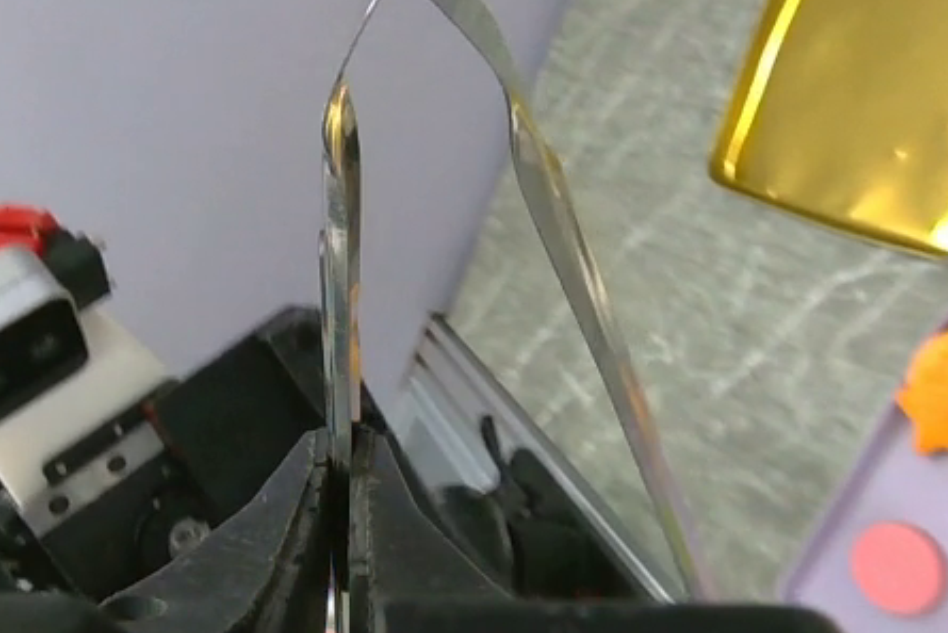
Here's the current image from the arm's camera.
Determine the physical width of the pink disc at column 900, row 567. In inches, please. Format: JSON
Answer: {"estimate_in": 1.7}
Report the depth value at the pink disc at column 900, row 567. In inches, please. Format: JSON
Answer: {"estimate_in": 16.2}
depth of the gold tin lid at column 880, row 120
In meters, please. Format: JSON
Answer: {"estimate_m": 0.444}
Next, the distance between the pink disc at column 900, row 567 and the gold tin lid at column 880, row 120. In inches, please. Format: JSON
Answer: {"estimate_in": 9.2}
